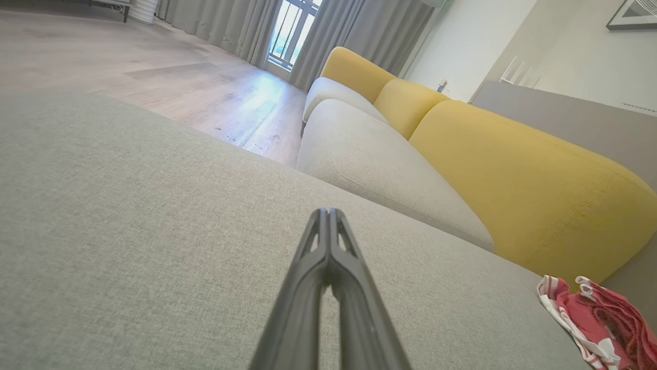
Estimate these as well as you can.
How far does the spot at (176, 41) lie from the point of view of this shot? about 2534 millimeters
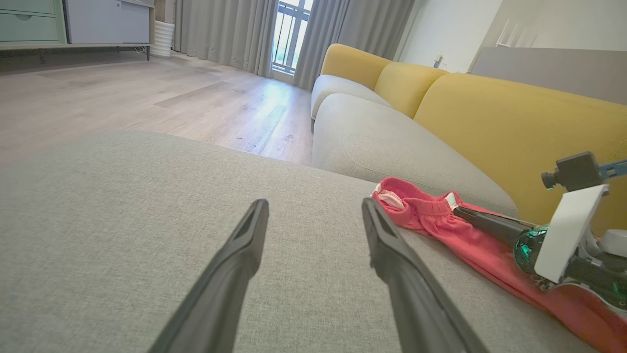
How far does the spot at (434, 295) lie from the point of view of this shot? about 61 millimeters
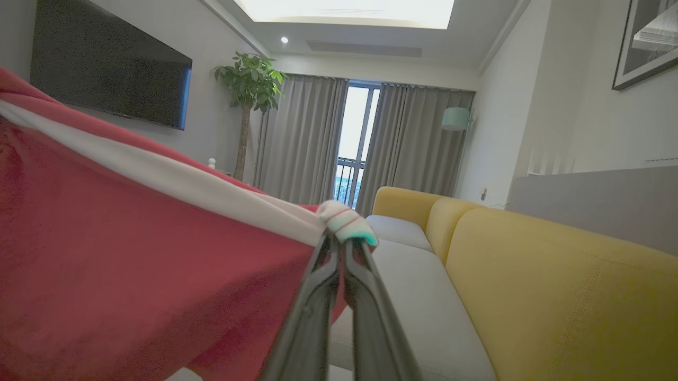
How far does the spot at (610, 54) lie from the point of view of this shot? about 1286 millimeters
